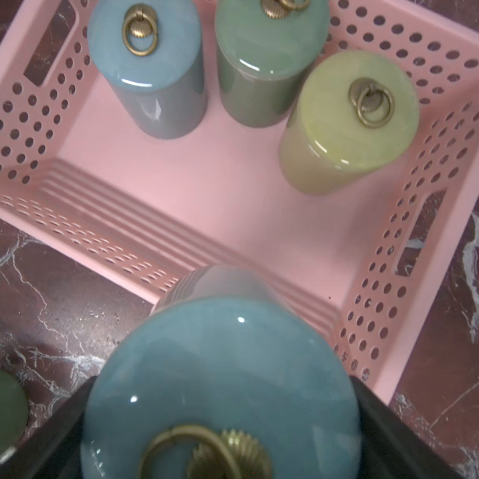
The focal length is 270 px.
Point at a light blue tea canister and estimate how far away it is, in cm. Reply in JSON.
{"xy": [223, 394], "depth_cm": 6.8}
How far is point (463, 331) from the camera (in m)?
0.255
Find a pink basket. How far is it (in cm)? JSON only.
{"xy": [151, 208], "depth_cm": 26.6}
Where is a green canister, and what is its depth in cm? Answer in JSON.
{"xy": [353, 120], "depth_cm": 17.1}
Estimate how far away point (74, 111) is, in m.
0.265
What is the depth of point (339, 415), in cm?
7.3
